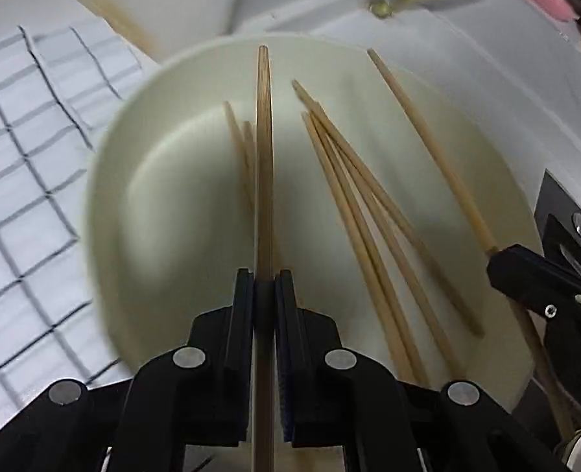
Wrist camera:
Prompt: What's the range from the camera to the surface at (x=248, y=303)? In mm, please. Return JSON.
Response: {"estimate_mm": 106}

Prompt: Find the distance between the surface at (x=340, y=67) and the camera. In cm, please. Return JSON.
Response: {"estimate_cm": 29.0}

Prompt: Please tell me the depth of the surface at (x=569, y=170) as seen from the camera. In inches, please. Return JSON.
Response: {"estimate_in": 18.0}

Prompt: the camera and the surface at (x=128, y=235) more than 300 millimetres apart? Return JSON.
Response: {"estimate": false}

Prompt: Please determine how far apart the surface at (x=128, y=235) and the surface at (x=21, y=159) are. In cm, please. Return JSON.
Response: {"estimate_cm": 11.4}

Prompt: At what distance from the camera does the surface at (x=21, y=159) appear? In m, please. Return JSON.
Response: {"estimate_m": 0.238}

